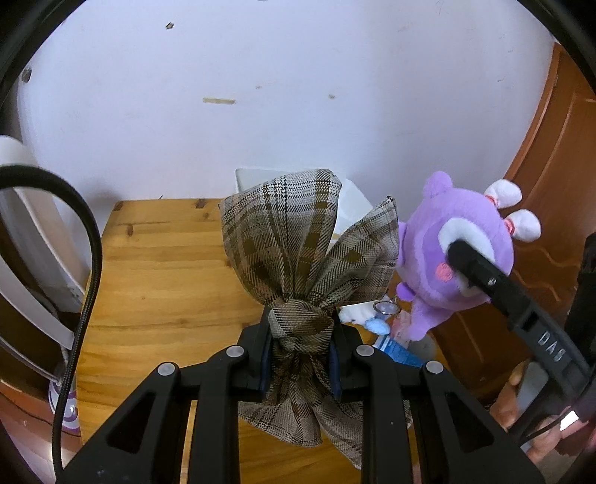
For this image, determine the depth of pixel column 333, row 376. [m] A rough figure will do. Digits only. 0.07
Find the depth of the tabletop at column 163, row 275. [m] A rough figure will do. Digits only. 0.36
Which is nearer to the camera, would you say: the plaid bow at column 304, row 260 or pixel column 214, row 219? plaid bow at column 304, row 260
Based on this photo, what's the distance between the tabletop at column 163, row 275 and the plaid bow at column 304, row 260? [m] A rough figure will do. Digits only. 0.36
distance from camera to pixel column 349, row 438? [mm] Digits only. 84
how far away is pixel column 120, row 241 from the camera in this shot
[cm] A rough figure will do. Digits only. 37
